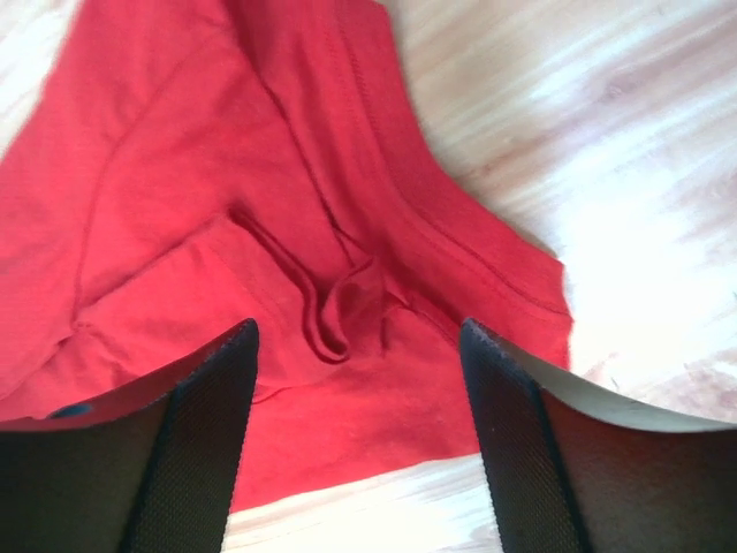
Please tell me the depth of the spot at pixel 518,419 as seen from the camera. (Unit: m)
0.099 metres.
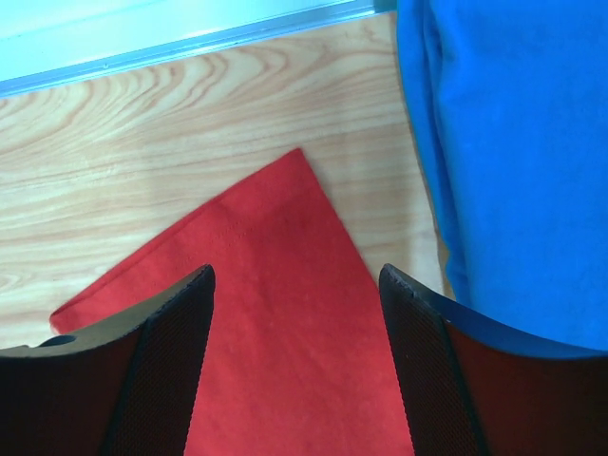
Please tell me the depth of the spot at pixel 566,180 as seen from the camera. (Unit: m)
0.136 metres.
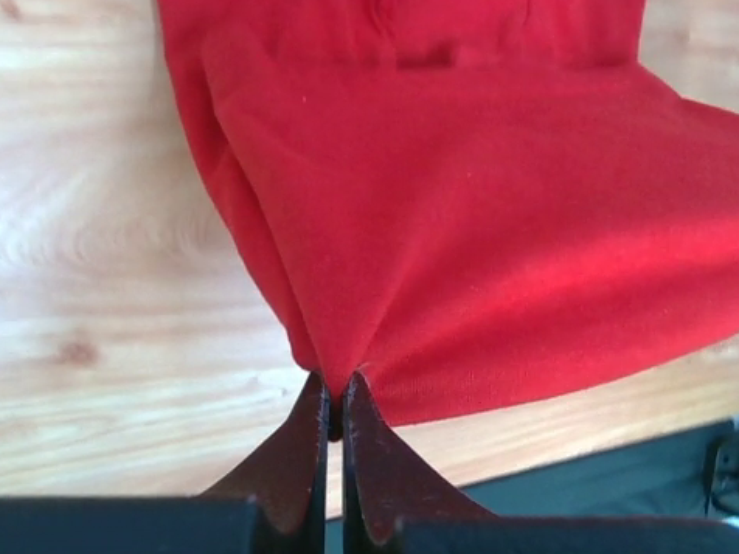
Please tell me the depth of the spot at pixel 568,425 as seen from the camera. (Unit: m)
0.394 metres.
